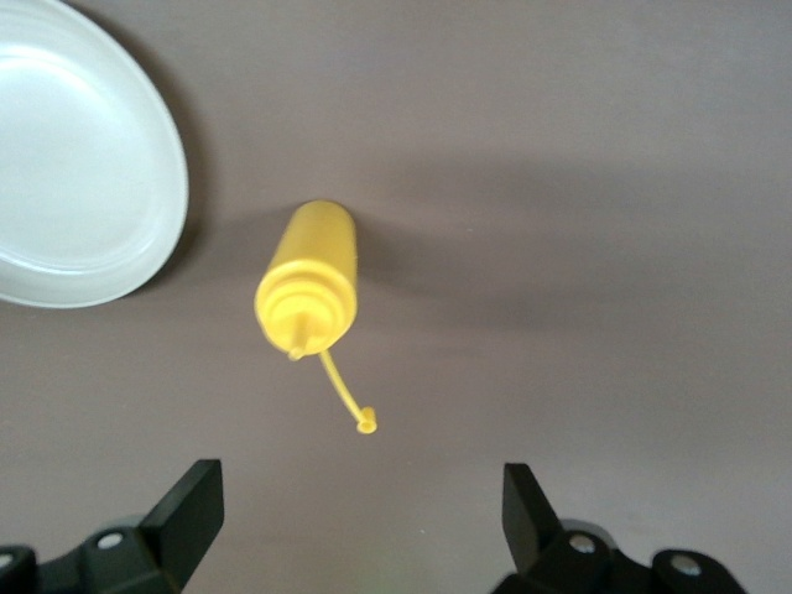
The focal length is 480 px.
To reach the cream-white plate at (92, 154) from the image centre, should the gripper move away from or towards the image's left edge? towards
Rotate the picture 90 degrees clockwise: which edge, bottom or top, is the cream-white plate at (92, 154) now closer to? top
